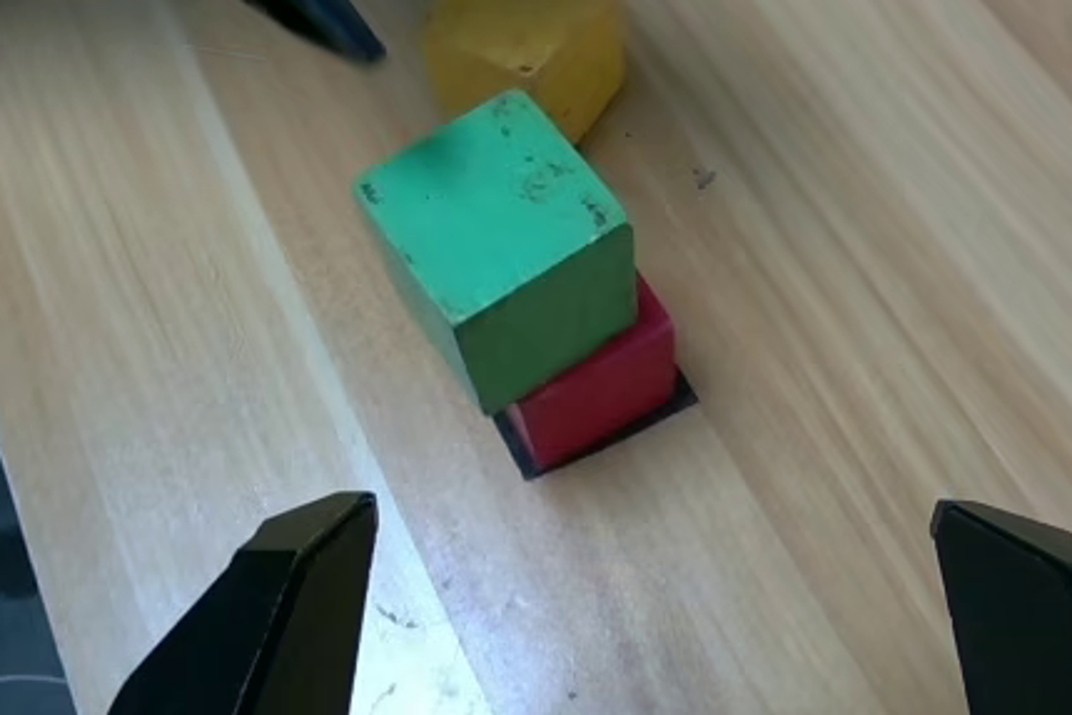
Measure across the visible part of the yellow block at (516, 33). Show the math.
Actual size ≈ 5.7 cm
Edge pixels: (429, 15), (627, 57)
Size in pixels = sqrt((627 - 429)^2 + (57 - 15)^2) = 202 px
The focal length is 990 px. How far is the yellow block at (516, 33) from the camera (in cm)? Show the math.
Depth = focal length * actual size / size in pixels = 990 * 5.7 / 202 = 27.9 cm
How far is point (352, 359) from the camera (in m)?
0.269
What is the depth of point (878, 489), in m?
0.241
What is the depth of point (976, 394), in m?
0.247
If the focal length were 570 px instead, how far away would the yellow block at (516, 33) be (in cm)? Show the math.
Depth = focal length * actual size / size in pixels = 570 * 5.7 / 202 = 16.1 cm
